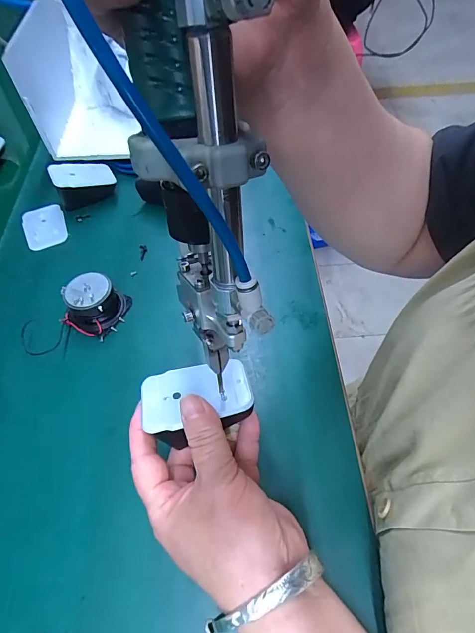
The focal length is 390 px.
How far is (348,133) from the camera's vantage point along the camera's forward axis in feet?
0.650

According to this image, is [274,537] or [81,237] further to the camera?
[81,237]

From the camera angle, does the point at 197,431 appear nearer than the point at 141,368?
Yes

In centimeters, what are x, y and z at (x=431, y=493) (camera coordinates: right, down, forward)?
(10.7, 9.8, 21.3)

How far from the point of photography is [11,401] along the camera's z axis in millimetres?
333

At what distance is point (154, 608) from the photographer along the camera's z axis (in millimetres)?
250

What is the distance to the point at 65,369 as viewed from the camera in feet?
1.144

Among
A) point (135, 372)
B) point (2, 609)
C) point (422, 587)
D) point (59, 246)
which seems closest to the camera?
point (422, 587)

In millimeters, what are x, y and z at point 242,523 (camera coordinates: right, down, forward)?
(3, 99, 185)

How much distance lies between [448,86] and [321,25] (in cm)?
237.8

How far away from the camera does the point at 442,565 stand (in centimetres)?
18.0

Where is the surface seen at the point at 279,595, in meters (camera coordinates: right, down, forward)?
(0.019, 0.125, 0.173)

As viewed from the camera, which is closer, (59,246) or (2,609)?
(2,609)

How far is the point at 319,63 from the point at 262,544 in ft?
0.712

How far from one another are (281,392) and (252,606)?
0.170m

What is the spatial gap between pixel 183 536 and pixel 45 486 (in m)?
0.159

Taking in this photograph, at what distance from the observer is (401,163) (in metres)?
0.236

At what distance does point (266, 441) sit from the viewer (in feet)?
0.981

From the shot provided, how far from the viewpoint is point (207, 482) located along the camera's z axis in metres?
0.201

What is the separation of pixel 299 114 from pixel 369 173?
0.065 m

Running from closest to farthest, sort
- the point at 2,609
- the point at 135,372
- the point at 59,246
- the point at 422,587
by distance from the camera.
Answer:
the point at 422,587, the point at 2,609, the point at 135,372, the point at 59,246

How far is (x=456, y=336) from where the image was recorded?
8.75 inches

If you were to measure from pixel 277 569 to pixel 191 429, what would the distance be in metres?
0.081
